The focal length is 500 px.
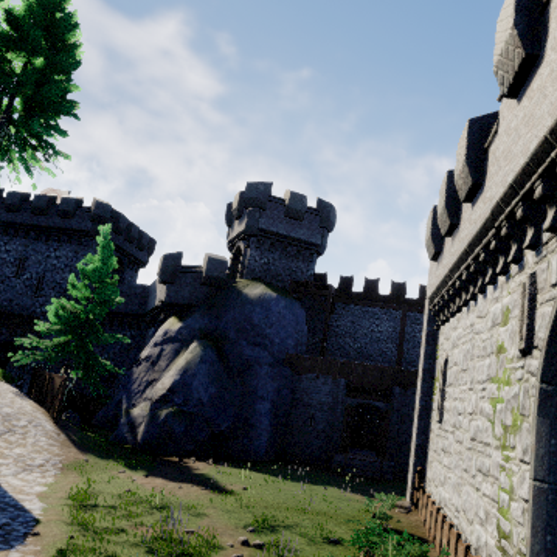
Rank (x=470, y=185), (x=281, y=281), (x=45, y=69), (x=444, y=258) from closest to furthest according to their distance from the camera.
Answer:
(x=470, y=185)
(x=444, y=258)
(x=45, y=69)
(x=281, y=281)

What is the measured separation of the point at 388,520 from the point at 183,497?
679cm

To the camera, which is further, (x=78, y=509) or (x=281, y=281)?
(x=281, y=281)

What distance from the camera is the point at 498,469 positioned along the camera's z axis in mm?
9639

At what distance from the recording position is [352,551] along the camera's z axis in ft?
42.4

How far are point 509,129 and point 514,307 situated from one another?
375 cm

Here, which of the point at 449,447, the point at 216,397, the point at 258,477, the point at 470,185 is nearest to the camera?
the point at 470,185

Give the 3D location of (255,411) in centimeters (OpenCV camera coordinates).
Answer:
(-115, 720, 2660)

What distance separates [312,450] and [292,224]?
1546 centimetres

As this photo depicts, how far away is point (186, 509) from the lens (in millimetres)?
15139

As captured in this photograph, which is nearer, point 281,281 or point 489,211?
point 489,211

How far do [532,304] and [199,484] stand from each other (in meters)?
14.4

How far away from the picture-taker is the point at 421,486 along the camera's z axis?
1817cm

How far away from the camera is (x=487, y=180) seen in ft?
38.7

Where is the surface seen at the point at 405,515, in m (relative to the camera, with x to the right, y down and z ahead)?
(4.56, 8.47, 17.10)

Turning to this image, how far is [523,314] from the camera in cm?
895

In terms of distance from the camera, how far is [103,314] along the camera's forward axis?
28.9 m

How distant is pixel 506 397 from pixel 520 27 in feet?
23.0

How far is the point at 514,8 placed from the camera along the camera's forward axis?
893cm

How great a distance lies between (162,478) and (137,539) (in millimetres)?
7392

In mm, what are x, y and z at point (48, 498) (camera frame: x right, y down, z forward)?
(-6458, 6294, 14523)

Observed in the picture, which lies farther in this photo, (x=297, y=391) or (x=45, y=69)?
(x=297, y=391)

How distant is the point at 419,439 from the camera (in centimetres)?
1908
